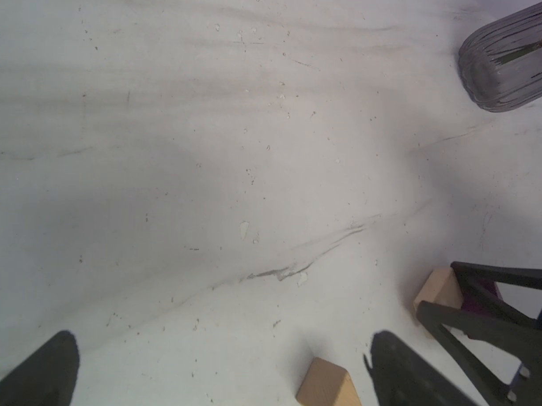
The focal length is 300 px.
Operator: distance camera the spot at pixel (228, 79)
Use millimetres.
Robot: 206 mm
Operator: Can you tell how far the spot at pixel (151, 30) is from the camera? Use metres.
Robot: 0.179 m
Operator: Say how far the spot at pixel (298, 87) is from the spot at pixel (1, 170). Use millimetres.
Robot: 205 mm
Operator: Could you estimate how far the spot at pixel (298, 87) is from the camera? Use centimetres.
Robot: 24.2 cm
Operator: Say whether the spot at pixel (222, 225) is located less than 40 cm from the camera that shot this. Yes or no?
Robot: yes
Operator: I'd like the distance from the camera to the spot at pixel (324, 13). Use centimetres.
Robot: 27.5 cm
